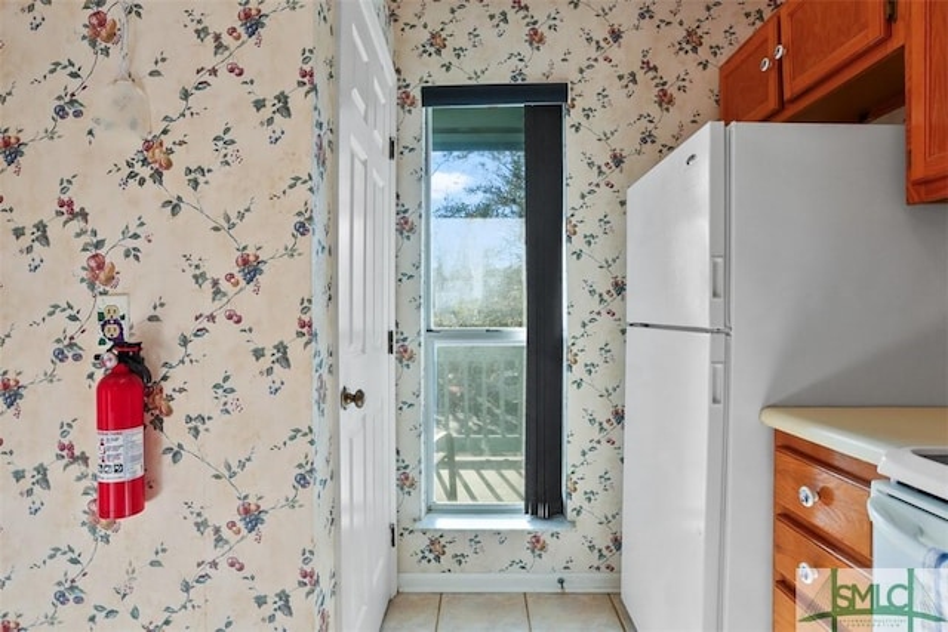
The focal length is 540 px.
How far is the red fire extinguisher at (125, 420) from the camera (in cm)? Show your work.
Edges: (124, 341), (117, 520)
True size ≈ 37.1 cm
Size in the image = √((124 - 117)² + (520 - 341)²) = 179 px
Distance = focal length · true size / size in the image = 540 · 37.1 / 179 = 111.9 cm
